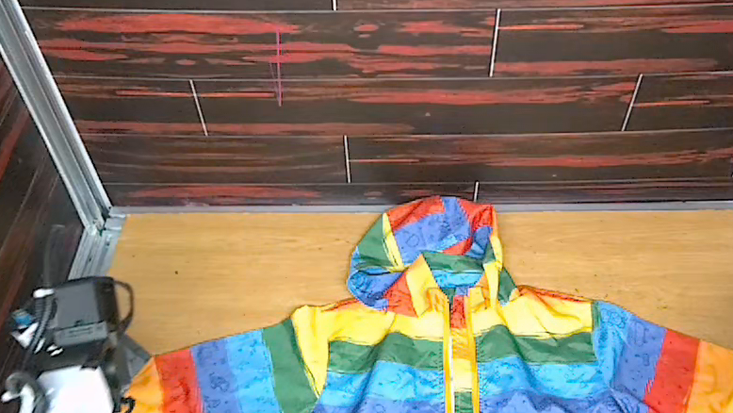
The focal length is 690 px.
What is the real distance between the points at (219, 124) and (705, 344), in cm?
82.6
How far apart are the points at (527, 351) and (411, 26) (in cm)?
49.9
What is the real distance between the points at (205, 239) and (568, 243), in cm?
62.6
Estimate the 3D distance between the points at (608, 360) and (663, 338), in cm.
11.0
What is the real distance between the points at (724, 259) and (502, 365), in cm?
46.3
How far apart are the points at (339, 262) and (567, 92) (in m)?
0.450
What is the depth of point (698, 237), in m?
1.190
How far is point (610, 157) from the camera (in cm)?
117.8
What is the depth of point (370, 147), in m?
1.143
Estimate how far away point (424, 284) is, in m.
1.084
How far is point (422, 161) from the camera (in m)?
1.168
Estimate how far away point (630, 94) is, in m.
1.067
